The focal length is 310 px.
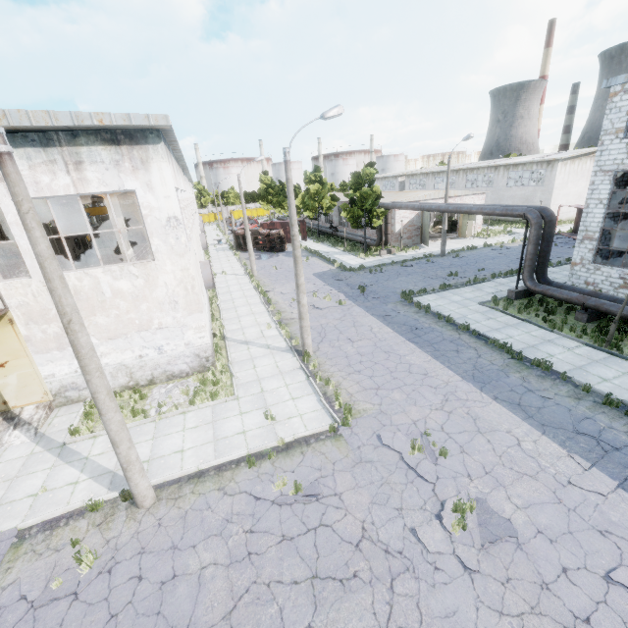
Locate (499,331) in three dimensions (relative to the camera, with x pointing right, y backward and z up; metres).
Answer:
(9.39, -15.85, -0.87)

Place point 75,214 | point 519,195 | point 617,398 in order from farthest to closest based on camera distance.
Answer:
point 519,195
point 75,214
point 617,398

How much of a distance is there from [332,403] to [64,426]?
10.2m

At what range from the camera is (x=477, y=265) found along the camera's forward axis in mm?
27078

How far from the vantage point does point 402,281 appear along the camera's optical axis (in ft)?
81.4

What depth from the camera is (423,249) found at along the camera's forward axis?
113ft

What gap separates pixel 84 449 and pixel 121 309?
5.15 meters

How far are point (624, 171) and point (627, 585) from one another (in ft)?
64.8

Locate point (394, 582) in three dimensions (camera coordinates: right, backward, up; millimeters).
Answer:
(1651, -6402, -5472)

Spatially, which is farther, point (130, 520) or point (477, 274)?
point (477, 274)

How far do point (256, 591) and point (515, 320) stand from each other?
16714 mm

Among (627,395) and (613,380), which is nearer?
(627,395)

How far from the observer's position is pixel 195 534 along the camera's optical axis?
7660mm

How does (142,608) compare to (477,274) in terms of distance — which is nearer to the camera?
(142,608)

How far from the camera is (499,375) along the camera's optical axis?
40.9ft

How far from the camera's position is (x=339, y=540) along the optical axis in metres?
7.25

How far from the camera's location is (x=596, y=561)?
253 inches

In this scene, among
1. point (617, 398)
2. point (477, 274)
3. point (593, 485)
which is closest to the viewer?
point (593, 485)

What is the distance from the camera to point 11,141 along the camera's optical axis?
32.5 feet

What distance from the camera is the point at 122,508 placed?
27.8 feet

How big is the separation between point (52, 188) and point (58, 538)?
10501mm

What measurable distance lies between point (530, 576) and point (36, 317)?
54.0 ft

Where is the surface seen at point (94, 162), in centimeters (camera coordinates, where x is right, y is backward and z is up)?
(-750, -1074, 519)
